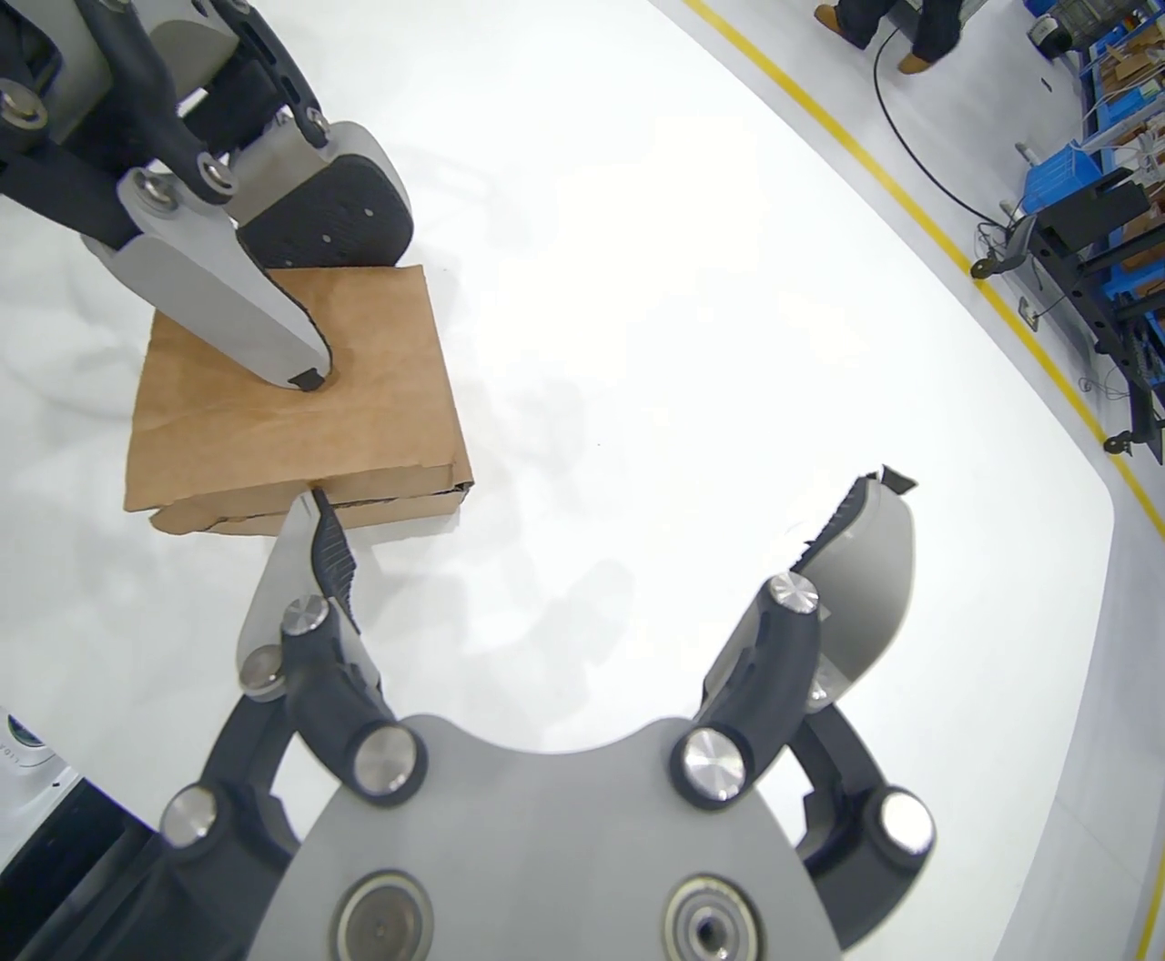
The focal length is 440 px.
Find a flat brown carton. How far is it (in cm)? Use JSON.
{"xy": [299, 428], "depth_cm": 12.1}
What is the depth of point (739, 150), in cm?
32.3
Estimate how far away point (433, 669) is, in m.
0.207
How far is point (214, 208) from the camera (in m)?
0.094
